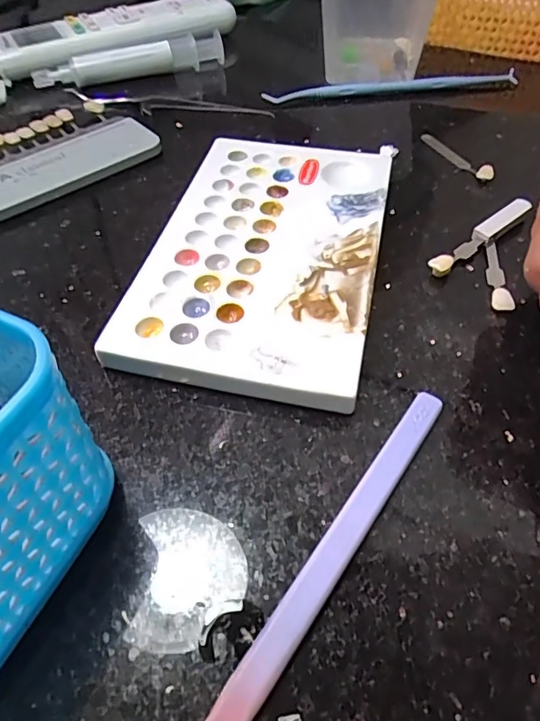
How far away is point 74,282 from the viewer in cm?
22.2

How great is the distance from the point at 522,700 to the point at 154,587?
0.096m

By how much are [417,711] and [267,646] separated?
3.8cm

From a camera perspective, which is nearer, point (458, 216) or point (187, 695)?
point (187, 695)

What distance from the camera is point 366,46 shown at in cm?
36.9

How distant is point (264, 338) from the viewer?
0.605ft

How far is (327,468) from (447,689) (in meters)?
0.065

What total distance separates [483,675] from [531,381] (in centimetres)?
10.0

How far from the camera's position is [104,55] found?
347 millimetres

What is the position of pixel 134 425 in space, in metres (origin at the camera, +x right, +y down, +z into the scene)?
(-0.046, 0.022, 0.175)

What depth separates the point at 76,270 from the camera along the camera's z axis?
8.95 inches

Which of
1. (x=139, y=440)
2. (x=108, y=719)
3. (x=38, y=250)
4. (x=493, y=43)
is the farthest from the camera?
(x=493, y=43)

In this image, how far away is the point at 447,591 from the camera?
0.459ft

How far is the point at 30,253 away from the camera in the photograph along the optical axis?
0.237 metres

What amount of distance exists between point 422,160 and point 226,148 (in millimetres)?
108

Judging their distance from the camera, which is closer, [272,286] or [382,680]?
[382,680]

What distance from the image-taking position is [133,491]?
0.524 ft

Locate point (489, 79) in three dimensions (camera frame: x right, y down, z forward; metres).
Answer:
(0.143, -0.182, 0.333)

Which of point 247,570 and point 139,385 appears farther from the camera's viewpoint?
point 139,385

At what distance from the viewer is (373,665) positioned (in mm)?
129

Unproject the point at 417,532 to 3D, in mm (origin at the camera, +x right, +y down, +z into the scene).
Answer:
(43, 50, 151)

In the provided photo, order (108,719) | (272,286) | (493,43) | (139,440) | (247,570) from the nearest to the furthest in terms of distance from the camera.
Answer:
(108,719)
(247,570)
(139,440)
(272,286)
(493,43)

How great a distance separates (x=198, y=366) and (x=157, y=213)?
4.43 inches
